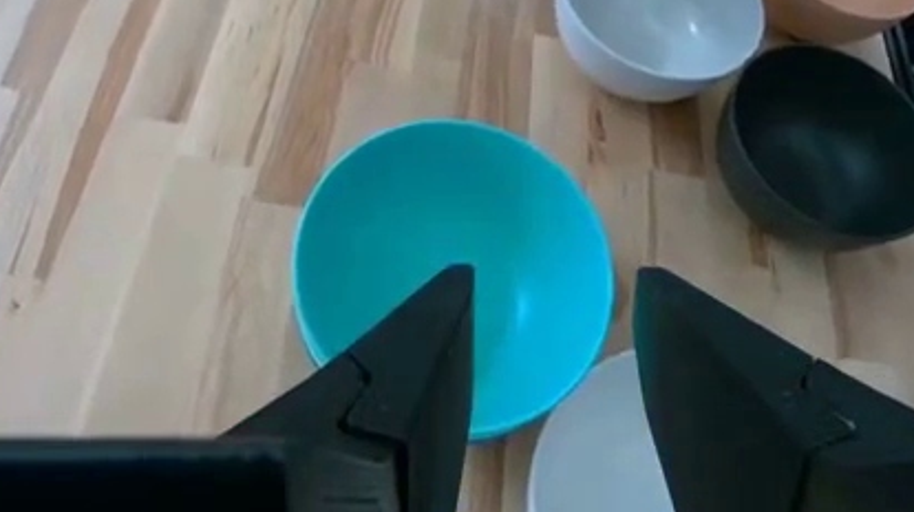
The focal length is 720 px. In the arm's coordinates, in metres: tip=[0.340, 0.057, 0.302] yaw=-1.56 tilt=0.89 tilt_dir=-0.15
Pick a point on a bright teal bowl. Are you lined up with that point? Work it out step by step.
Bright teal bowl: at (444, 195)
Where the gripper would land if it went straight down: (410, 508)
Error right in the picture ~ 0.004 m
Error up in the picture ~ 0.147 m
Picture right, in the arm's axes = (cos(yaw), sin(yaw)) = (cos(-1.56), sin(-1.56)) = (0.011, -1.000)
Picture up, in the arm's axes = (-sin(yaw), cos(yaw)) = (1.000, 0.011)
Move = error right * picture right + error up * picture up = 0.004 * (0.011, -1.000) + 0.147 * (1.000, 0.011) = (0.147, -0.002) m
New position = tip + move = (0.340, 0.057) + (0.147, -0.002) = (0.487, 0.055) m
Length of the move = sqrt(0.147**2 + (-0.002)**2) = 0.147 m
Lined up (within 0.02 m)? 0.147 >= 0.02, so no
